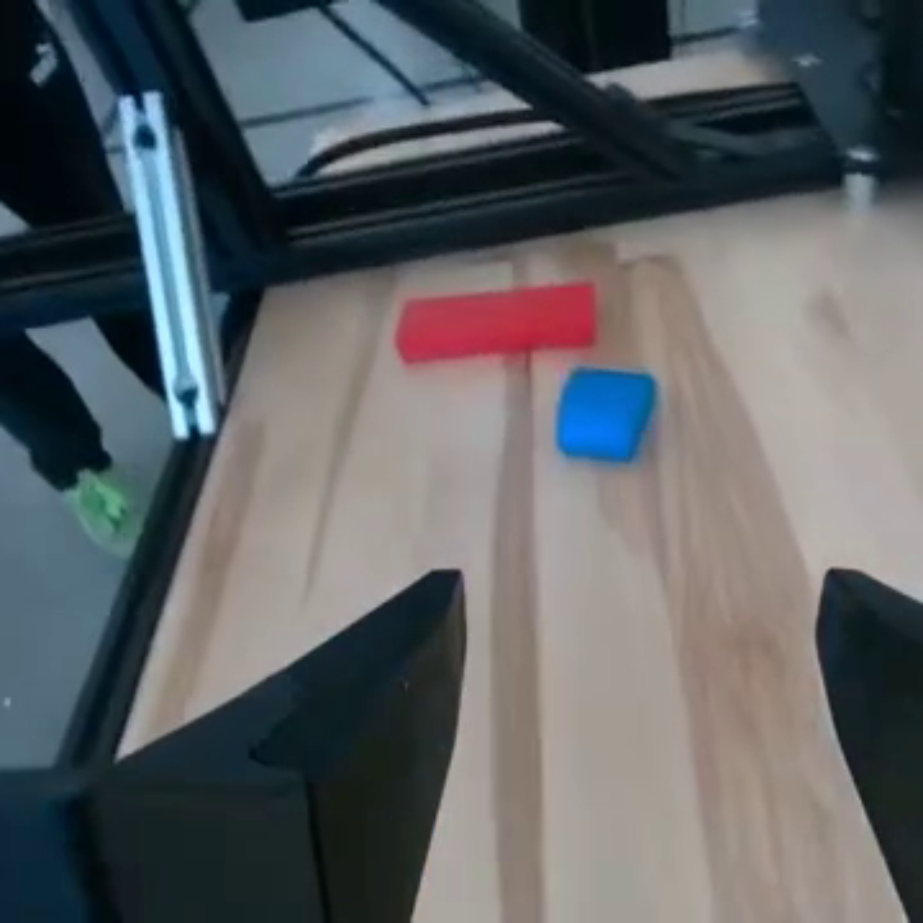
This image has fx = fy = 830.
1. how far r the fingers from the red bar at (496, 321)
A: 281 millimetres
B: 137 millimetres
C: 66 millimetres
A: 281 millimetres
